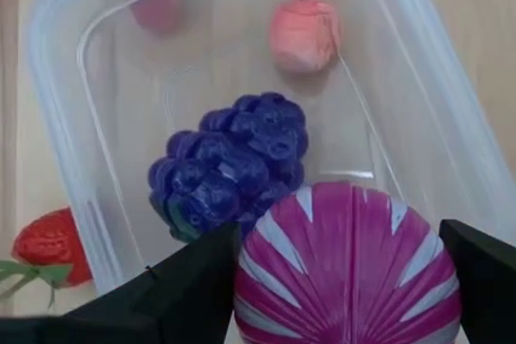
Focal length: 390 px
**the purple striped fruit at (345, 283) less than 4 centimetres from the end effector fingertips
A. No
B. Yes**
B. Yes

